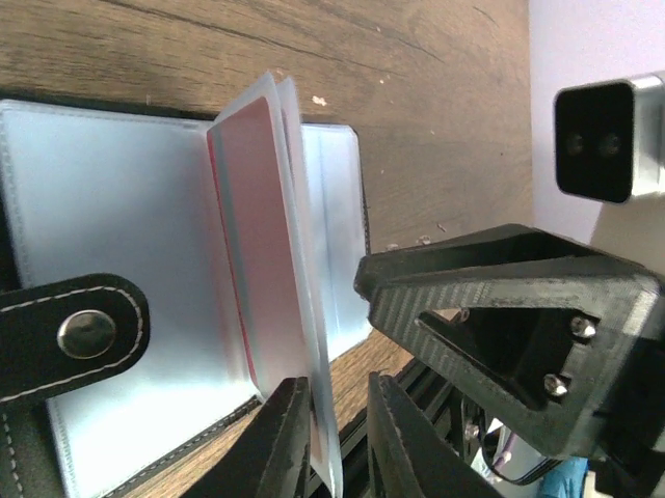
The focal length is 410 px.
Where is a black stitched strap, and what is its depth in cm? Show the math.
Position in the image: (37, 372)
Edges: (57, 282), (80, 386)
Apparent size = √((80 − 57)² + (386 − 282)²) = 107 px
Physical size ≈ 2.1 cm
Depth = focal length × physical size / apparent size = 410 × 2.1 / 107 = 8.0 cm
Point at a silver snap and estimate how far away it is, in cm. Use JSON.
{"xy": [86, 334], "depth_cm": 7.9}
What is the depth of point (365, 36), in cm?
20.9
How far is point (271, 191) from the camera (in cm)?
9.2
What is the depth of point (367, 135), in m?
0.214
